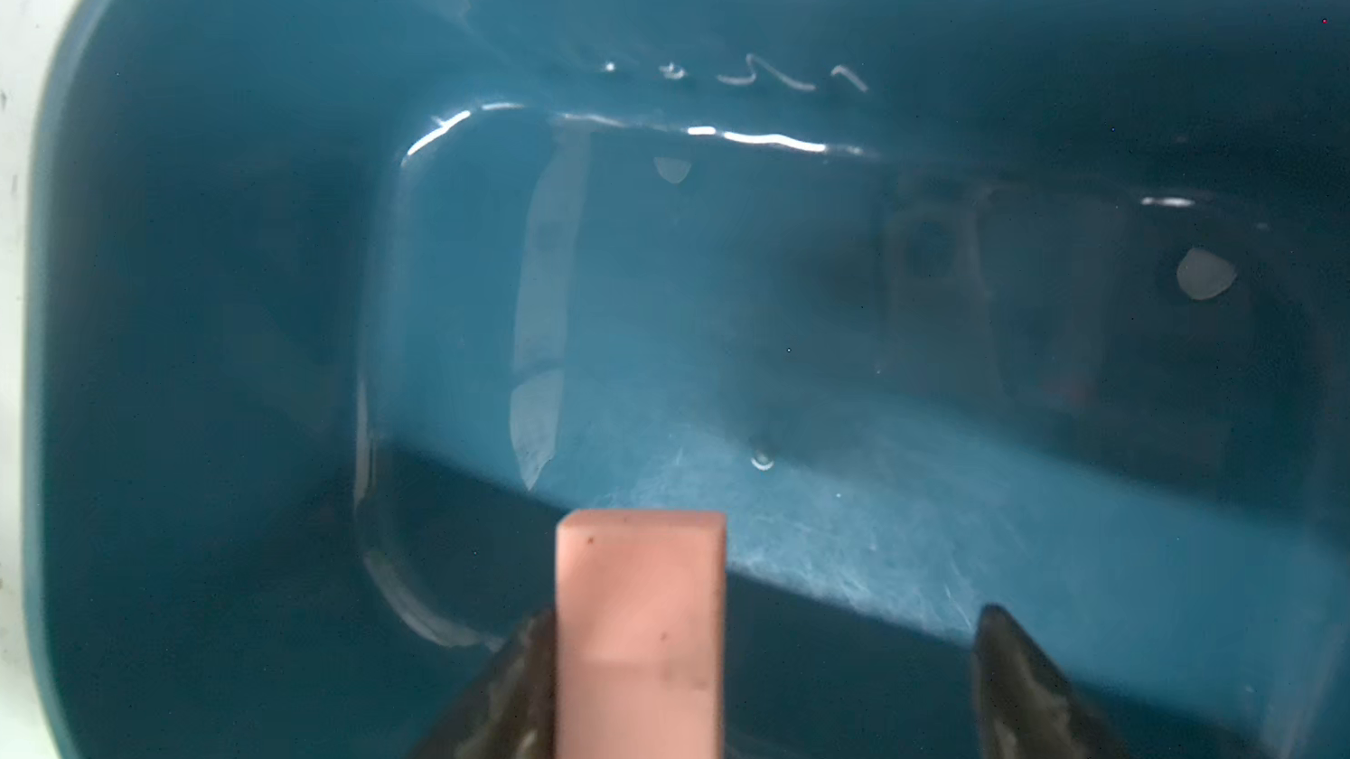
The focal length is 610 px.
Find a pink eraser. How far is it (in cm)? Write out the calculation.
Position in the image: (636, 559)
Edge pixels: (557, 674), (722, 676)
Span in pixels = √((722 - 557)² + (676 - 674)²) = 165 px
Physical span ≈ 2.3 cm
Distance from the camera = focal length × physical span / span in pixels = 610 × 2.3 / 165 = 8.5 cm
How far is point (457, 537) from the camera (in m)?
0.160
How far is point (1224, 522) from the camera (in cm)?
11.3
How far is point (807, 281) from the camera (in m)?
0.131
